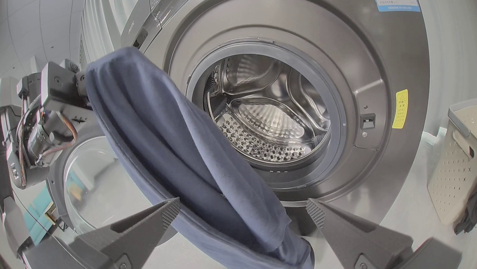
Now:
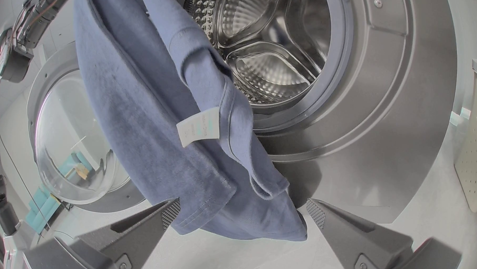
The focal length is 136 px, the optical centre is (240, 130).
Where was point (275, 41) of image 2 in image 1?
[277, 95]
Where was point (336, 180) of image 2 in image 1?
hidden
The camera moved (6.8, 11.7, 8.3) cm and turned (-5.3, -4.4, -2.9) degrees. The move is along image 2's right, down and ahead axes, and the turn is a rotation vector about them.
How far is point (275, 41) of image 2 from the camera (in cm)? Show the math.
Same point in image 1: (277, 95)
Lens distortion: too large to triangulate
Depth by eye ≈ 38.0 cm
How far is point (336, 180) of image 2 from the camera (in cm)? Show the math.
Same point in image 1: hidden, so can't triangulate
Depth by eye ≈ 20.5 cm
